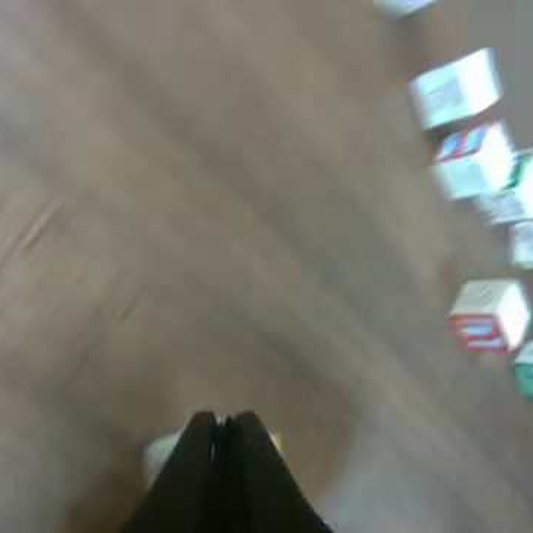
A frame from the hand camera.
(1) Quick check: is the baseball cube at (489, 316) too wide for fingers that open to 1 inch?
[1] No
[2] Yes
Solution: [2]
(2) what's the camera-frame offset from the pale cube at (473, 163) to the baseball cube at (489, 316) (left/right, up/down, forward/back)?
[1] right 0.3 inches, up 3.4 inches, back 0.1 inches
[2] right 0.3 inches, down 3.4 inches, back 0.1 inches
Solution: [2]
